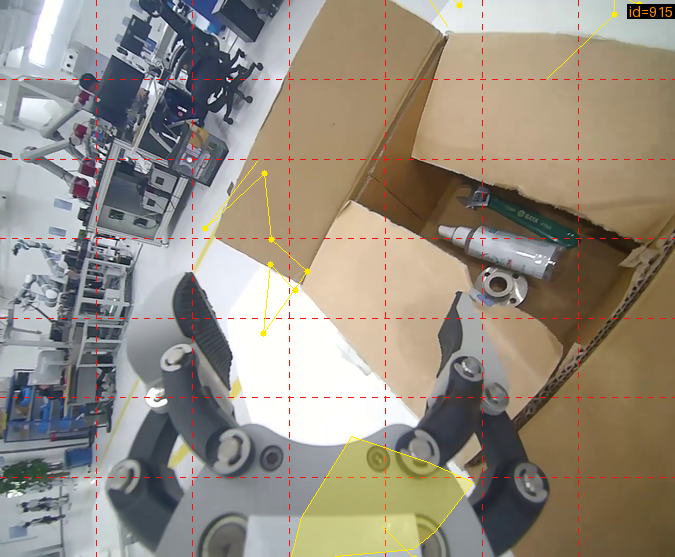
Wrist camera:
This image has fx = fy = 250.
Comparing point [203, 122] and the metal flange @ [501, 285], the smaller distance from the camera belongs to the metal flange @ [501, 285].
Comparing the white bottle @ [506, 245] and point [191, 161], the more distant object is point [191, 161].
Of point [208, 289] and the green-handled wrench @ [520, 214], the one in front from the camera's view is the green-handled wrench @ [520, 214].
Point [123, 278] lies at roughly 15 feet from the camera.
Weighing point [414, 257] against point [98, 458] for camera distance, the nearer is point [414, 257].
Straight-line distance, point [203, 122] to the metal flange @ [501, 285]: 13 feet.
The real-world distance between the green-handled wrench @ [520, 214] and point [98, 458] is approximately 22 feet.
